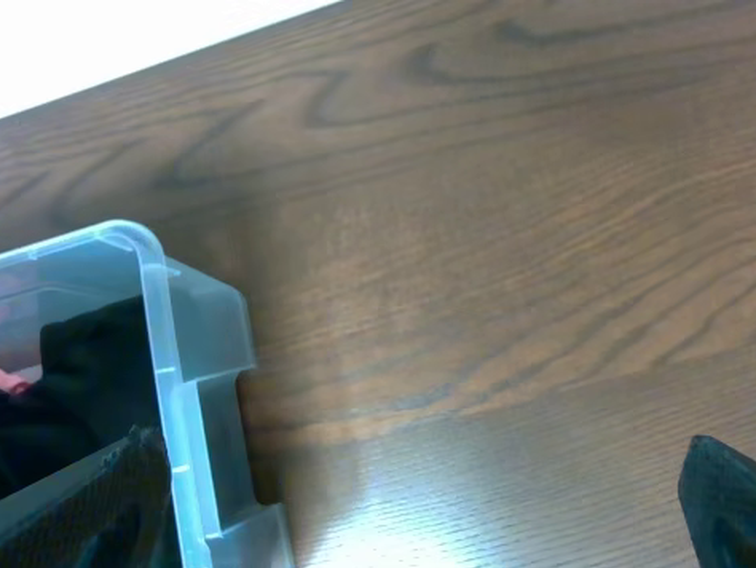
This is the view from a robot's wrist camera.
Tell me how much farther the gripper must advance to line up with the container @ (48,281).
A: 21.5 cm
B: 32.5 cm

A

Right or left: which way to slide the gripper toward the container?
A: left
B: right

A

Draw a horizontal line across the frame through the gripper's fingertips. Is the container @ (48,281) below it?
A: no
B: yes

A

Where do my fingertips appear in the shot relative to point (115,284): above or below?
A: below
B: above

A

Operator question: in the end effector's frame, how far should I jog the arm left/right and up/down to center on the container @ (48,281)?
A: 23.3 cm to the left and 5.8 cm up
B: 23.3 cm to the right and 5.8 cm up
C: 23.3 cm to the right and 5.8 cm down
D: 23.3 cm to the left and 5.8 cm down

D

